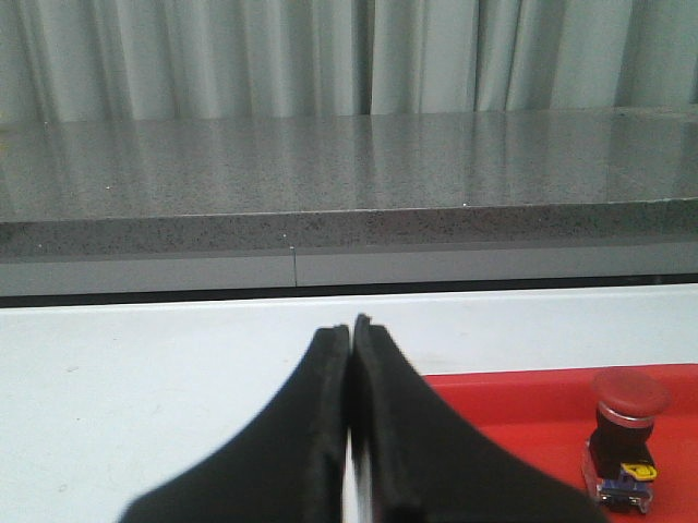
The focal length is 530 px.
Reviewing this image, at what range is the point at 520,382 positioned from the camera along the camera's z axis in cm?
38.2

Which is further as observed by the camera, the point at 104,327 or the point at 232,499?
the point at 104,327

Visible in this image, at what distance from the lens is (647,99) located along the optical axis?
45.01 inches

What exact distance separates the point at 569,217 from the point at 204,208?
377mm

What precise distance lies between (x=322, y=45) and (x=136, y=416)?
0.82 m

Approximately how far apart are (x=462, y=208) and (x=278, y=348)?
0.23 m

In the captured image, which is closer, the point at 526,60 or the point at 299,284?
the point at 299,284

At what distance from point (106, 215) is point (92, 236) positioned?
2.6 cm

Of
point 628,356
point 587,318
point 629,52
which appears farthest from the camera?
point 629,52

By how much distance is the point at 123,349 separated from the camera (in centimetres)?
49.3

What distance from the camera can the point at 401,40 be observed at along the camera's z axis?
104.6cm

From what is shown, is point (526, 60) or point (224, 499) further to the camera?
point (526, 60)

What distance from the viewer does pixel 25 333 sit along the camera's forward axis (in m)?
0.53

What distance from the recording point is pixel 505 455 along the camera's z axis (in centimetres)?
7.0

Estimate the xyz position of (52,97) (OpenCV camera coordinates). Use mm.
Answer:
(-580, -273, 1054)

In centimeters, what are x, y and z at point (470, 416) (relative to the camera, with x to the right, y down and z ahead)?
(8.5, 12.7, 38.0)

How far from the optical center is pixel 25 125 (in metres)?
1.08

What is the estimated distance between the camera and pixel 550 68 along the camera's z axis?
1.09 metres

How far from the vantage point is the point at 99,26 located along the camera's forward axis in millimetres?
1033

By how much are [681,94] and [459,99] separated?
0.47 m

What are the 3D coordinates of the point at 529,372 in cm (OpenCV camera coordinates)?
(13.0, 9.8, 39.0)

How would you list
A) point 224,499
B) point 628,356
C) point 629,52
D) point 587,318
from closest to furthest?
point 224,499
point 628,356
point 587,318
point 629,52

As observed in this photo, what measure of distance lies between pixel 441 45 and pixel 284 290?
0.66 m
